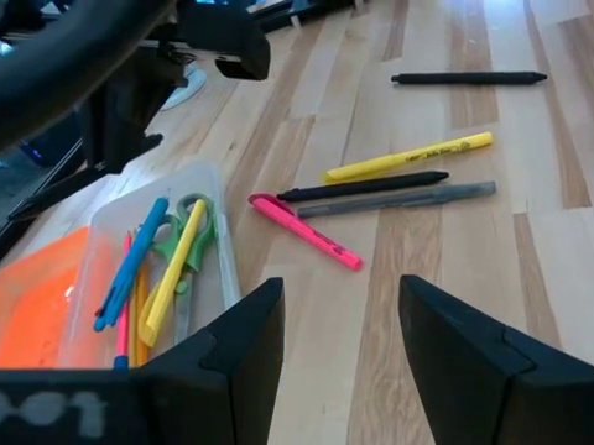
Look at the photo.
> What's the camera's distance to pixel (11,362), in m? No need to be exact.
0.36 m
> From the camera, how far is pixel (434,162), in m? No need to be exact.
0.32 m
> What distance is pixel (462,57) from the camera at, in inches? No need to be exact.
16 in
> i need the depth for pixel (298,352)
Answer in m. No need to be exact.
0.25 m
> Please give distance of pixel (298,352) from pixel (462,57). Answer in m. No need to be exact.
0.34 m
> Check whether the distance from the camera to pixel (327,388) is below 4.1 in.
Nope
